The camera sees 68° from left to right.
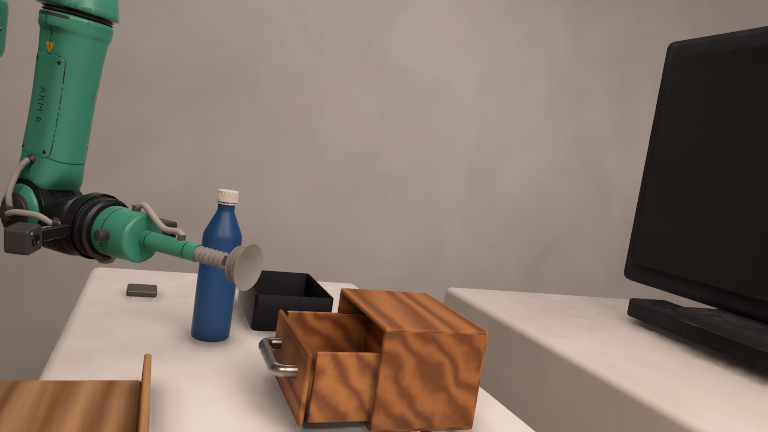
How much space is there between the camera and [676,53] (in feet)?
4.584

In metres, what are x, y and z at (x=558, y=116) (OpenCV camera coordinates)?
(0.711, -0.405, 2.332)

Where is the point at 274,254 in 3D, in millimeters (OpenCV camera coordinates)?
(-380, 134, 1989)

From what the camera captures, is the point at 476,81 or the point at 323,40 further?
the point at 476,81

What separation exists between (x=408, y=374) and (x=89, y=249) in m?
0.357

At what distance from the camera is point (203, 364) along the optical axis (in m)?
0.745

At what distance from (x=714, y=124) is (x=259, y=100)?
4.326 feet

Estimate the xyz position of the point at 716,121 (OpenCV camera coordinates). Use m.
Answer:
(0.732, -0.208, 1.260)

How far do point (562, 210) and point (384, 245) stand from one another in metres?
0.807

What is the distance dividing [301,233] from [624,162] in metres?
1.449

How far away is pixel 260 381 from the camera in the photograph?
71.9cm

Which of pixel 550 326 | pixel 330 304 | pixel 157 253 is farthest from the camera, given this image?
pixel 157 253

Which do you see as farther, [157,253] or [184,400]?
[157,253]

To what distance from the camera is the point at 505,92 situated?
2227mm

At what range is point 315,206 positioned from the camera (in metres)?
2.017

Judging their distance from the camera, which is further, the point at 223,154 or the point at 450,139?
the point at 450,139

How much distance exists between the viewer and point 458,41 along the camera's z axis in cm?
212.5

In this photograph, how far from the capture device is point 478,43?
215.6cm

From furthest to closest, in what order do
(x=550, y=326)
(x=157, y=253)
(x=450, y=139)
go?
(x=450, y=139) → (x=157, y=253) → (x=550, y=326)

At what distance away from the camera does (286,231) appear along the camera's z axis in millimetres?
1992

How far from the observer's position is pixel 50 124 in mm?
591

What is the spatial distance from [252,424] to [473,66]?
71.15 inches

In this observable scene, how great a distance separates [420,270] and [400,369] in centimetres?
158.3
